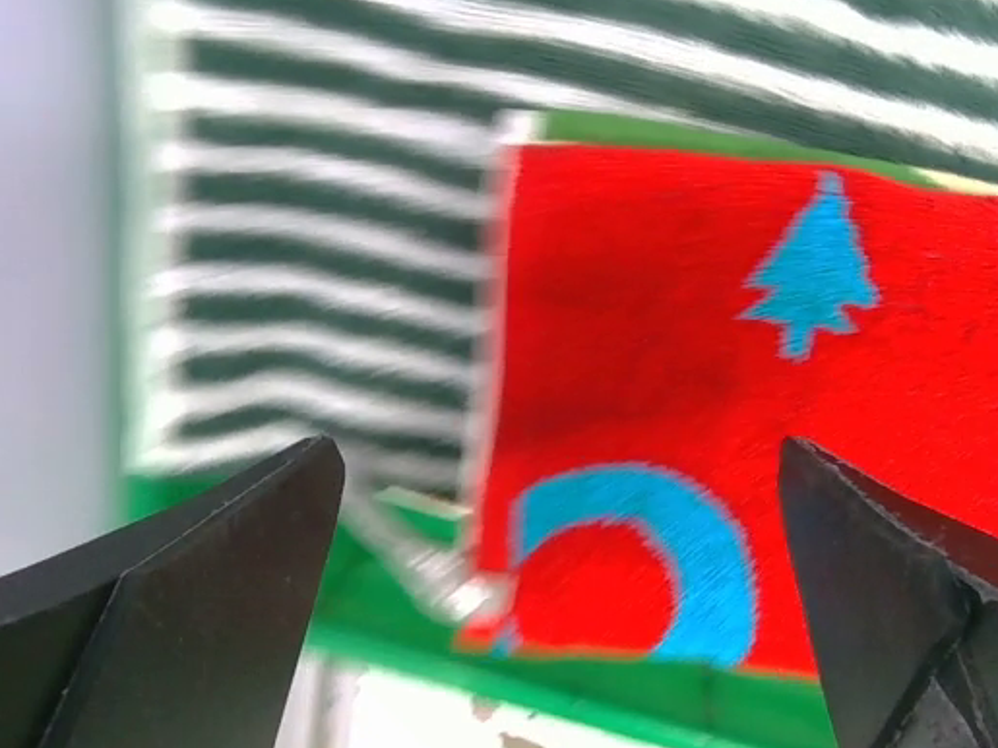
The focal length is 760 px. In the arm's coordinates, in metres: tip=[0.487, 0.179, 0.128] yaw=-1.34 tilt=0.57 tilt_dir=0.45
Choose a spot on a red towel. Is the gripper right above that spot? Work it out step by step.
Red towel: pixel (993, 353)
Where the gripper would land: (581, 389)
Error right in the picture ≈ 0.092 m
Error up in the picture ≈ 0.012 m
Picture right, in the arm's axes = (cos(yaw), sin(yaw)) = (cos(-1.34), sin(-1.34)) = (0.229, -0.973)
Picture up, in the arm's axes = (-sin(yaw), cos(yaw)) = (0.973, 0.229)
Move = error right × picture right + error up × picture up = 0.092 × (0.229, -0.973) + 0.012 × (0.973, 0.229) = (0.033, -0.087) m
New position = tip + move = (0.487, 0.179) + (0.033, -0.087) = (0.520, 0.092) m
Length of the move = √(0.033² + (-0.087)²) = 0.093 m
Lined up (within 0.02 m)? 0.093 ≥ 0.02, so no
